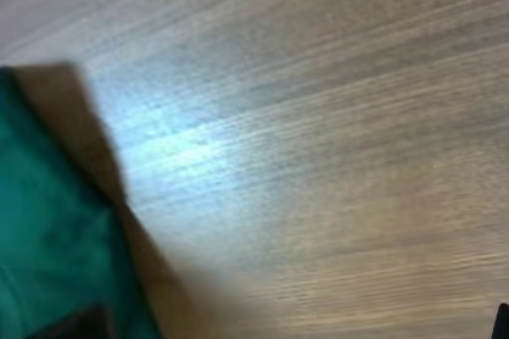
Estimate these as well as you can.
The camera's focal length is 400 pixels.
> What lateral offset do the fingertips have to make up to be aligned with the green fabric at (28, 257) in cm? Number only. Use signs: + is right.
-20.6
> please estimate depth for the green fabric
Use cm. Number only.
28.3
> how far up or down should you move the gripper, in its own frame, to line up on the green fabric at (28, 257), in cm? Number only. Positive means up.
-9.9
